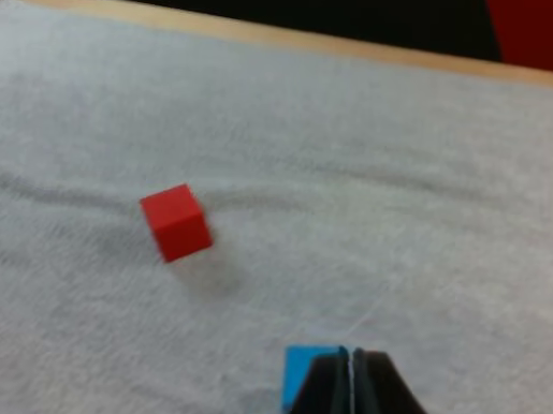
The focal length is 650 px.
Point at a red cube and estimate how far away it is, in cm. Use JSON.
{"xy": [174, 215], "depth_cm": 49.0}
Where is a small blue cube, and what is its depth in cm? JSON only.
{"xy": [299, 355], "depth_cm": 40.2}
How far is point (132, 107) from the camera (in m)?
0.659
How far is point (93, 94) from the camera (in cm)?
67.8
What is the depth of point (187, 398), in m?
0.416
